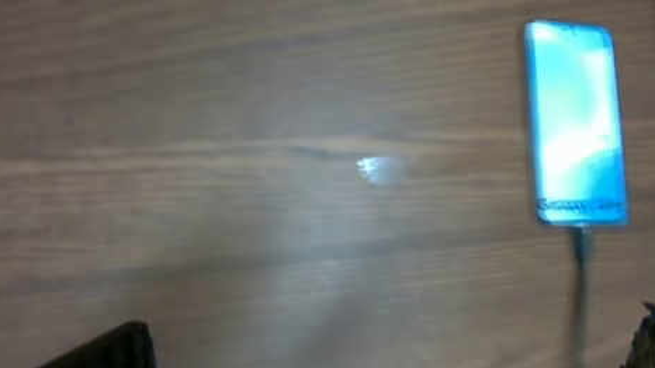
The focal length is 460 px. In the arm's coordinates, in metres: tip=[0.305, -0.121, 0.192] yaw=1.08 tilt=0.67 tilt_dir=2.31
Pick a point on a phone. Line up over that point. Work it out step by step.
Phone: at (569, 49)
Where the gripper would land: (292, 291)
Gap right in the image ≈ 0.205 m
Gap up in the image ≈ 0.185 m
Image right, in the arm's axes = (cos(yaw), sin(yaw)) = (cos(1.08), sin(1.08)) = (0.471, 0.882)
Image up, in the arm's axes = (-sin(yaw), cos(yaw)) = (-0.882, 0.471)
Move = gap right × image right + gap up × image up = 0.205 × (0.471, 0.882) + 0.185 × (-0.882, 0.471) = (-0.067, 0.268) m
Target = tip + move = (0.305, -0.121) + (-0.067, 0.268) = (0.238, 0.147) m
Distance to move = √((-0.067)² + 0.268²) = 0.276 m
Lined up to begin with (within 0.02 m)? 0.276 ≥ 0.02, so no
